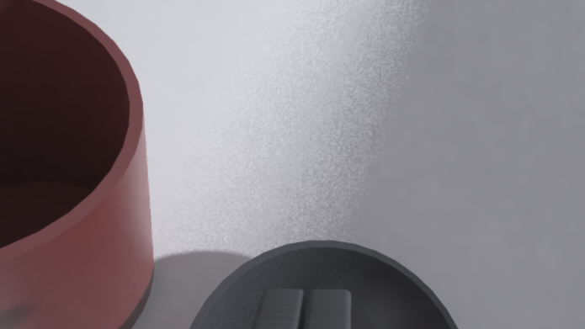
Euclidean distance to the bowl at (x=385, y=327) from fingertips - 115 mm.
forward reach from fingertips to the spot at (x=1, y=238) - 85 mm.
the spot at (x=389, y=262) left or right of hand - Right.
